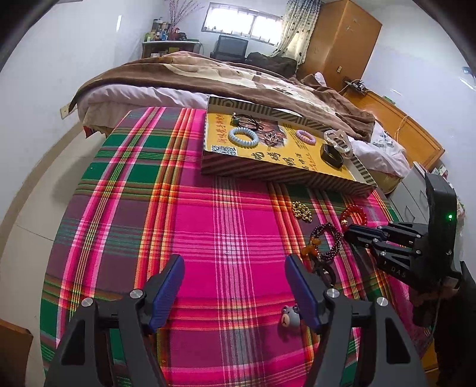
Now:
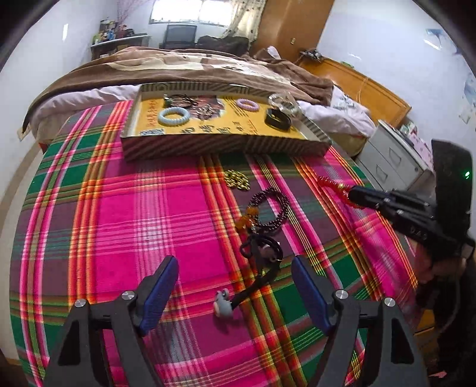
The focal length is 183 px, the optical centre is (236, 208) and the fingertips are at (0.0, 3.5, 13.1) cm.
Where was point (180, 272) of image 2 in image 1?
[253, 286]
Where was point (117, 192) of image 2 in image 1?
[195, 202]
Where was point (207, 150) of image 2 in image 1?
[277, 178]
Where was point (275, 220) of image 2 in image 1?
[330, 251]
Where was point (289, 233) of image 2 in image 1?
[339, 263]
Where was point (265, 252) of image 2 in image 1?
[325, 278]
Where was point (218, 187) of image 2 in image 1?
[287, 215]
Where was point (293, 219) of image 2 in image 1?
[342, 252]
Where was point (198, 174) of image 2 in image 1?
[270, 200]
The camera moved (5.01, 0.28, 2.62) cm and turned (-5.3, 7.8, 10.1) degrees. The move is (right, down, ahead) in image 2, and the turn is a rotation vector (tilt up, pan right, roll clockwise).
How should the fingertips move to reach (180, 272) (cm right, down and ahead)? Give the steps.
Match in image 1: (253, 286)
Lens distortion: too large to triangulate
Depth: about 13.2 cm
Right of the camera: about -4.4 cm
Down from the camera: about 5.0 cm
From the fingertips = (right, down, depth) - fingertips = (-4.4, 5.0, 13.2) - (0.0, 3.5, 13.1) = (-4.4, 1.5, 0.1) cm
Between the fingers? maybe
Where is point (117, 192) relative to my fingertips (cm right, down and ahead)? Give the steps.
Match in image 1: (195, 202)
Lens distortion: too large to triangulate
Depth: about 16.1 cm
Right of the camera: about -12.2 cm
Down from the camera: about -1.7 cm
From the fingertips = (right, down, depth) - fingertips = (-12.2, -1.7, 16.1) - (0.0, 3.5, 13.1) = (-12.2, -5.2, 3.0) cm
Between the fingers? no
